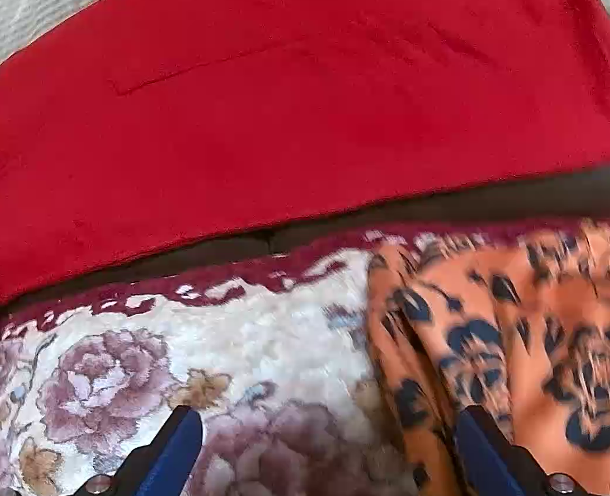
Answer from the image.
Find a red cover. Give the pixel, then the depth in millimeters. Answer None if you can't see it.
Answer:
(305,102), 415 millimeters
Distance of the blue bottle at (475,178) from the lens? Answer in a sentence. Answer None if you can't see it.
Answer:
None
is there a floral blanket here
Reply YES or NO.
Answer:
YES.
